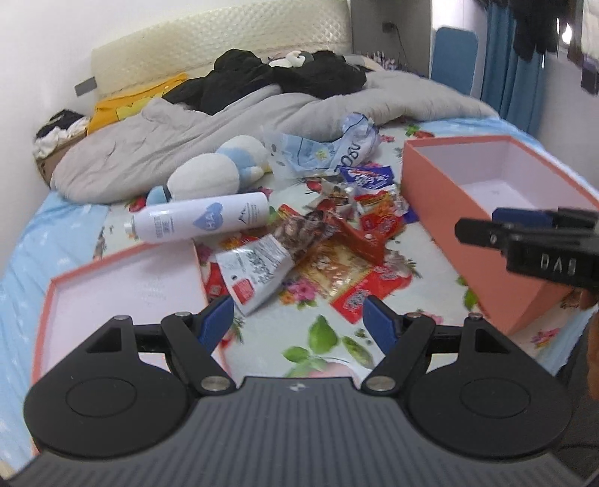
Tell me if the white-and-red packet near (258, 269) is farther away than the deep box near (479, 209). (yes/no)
Yes.
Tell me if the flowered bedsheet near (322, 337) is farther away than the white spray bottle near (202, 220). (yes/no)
No.
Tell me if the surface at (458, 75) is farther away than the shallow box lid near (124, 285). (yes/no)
Yes.
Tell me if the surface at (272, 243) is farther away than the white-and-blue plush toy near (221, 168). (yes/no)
No.
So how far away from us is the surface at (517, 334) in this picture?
About 26.8 centimeters.
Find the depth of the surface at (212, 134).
About 60.9 centimeters.
